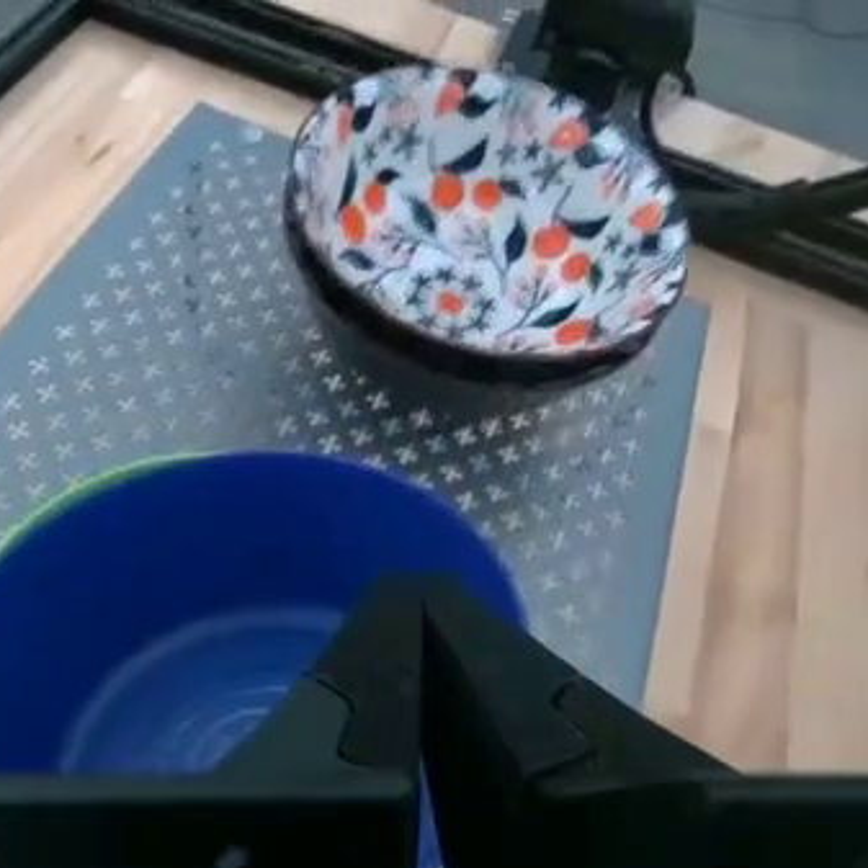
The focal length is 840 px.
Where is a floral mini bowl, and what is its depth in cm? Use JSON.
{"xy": [482, 209], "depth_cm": 29.4}
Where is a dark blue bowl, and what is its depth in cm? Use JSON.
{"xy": [145, 622], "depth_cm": 19.5}
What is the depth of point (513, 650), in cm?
8.1
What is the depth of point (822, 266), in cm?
59.8
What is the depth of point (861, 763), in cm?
41.2
